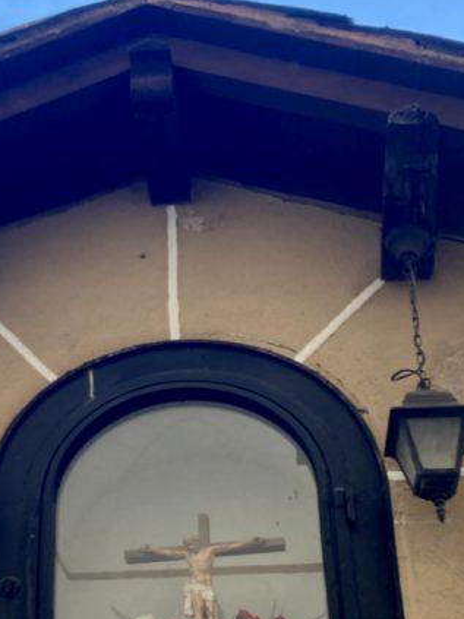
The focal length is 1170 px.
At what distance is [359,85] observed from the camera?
206 inches

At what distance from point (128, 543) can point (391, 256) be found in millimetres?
1698

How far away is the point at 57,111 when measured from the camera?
5.38 meters

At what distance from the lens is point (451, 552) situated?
4493 millimetres

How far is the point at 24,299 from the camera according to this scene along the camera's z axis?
5423 mm

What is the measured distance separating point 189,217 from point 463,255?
129cm

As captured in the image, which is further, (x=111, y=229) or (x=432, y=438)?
(x=111, y=229)

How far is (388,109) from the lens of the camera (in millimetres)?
5199

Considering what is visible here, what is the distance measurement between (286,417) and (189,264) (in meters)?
0.98

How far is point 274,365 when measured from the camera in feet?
16.7

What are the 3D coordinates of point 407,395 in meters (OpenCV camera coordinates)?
(0.66, 0.33, 4.46)

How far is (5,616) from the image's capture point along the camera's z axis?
175 inches

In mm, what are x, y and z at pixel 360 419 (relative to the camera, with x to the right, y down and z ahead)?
(531, 455, 4860)

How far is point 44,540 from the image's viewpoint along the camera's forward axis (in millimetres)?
4645

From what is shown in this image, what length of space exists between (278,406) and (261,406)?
0.08 metres

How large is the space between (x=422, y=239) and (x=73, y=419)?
1692 millimetres

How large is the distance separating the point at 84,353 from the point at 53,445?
19.3 inches

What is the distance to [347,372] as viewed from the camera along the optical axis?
16.5 feet

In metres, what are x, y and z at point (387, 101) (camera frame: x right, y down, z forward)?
(0.67, -0.90, 5.21)

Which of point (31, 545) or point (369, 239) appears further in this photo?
point (369, 239)
